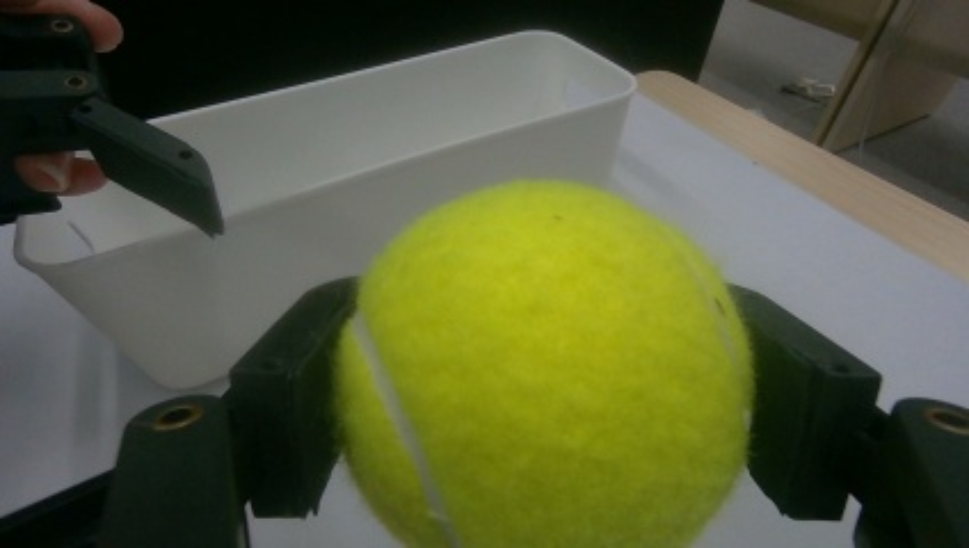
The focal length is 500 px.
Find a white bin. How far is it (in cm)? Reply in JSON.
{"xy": [341, 154], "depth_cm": 29.0}
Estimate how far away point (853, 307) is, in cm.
27.3
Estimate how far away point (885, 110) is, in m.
1.533
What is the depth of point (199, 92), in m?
1.029
